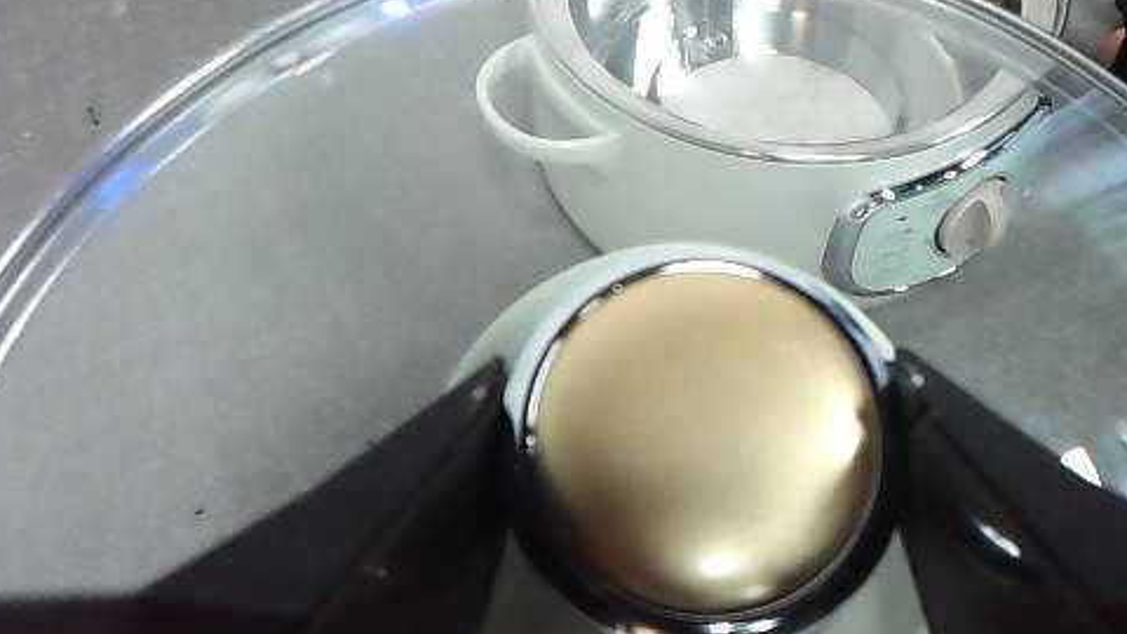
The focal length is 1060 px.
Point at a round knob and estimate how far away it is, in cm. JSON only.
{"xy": [707, 428], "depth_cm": 10.6}
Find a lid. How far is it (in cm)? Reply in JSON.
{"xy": [268, 278], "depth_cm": 51.7}
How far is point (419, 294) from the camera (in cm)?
51.4
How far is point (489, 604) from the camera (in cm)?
11.3
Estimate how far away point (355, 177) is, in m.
0.556
